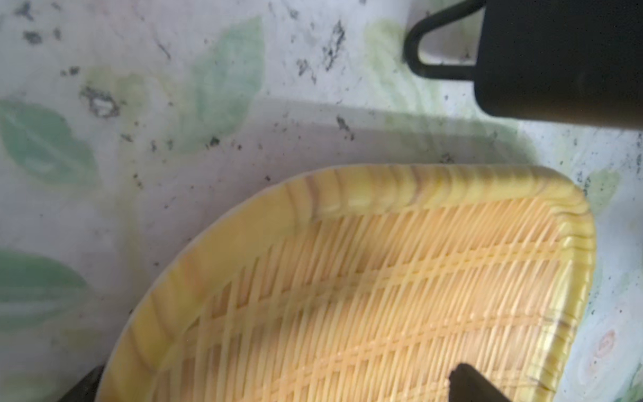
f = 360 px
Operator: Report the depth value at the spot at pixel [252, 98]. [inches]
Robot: 3.6 in.
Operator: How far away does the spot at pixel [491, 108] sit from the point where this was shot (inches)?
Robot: 3.8 in.
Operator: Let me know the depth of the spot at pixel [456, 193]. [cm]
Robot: 10.6 cm.
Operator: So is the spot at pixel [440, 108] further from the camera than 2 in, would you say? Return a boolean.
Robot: True
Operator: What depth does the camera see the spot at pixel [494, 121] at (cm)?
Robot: 14.8 cm.
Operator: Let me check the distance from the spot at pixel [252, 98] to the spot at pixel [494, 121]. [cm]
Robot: 10.3 cm.
